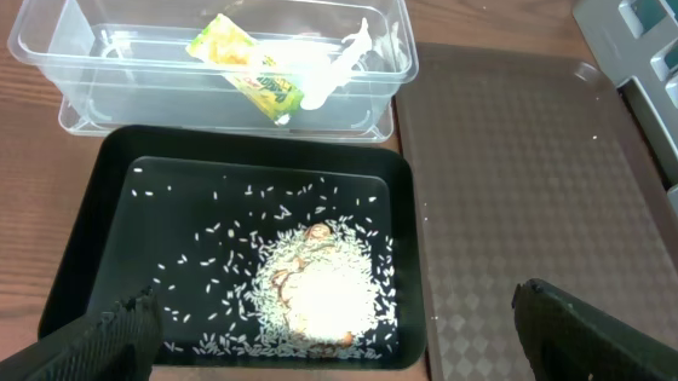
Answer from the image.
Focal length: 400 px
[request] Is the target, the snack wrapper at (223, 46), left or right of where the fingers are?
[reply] Left
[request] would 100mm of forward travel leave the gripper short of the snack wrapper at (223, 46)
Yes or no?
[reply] Yes
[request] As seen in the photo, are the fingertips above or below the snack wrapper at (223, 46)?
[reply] Below
